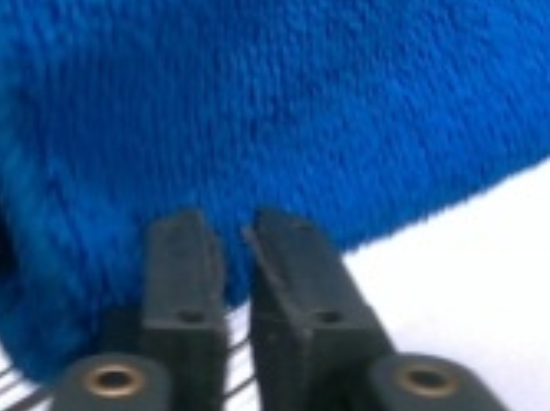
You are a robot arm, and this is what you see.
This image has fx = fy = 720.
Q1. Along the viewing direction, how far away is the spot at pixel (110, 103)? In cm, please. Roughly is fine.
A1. 12 centimeters

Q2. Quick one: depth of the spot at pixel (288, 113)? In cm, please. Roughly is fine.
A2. 14 centimeters

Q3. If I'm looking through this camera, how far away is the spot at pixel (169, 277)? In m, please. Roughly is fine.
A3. 0.09 meters

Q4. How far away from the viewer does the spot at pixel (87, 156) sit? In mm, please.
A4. 118 millimeters

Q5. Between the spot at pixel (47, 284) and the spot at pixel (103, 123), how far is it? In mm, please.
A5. 29 millimeters

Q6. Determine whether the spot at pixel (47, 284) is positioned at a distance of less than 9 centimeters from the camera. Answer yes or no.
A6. no

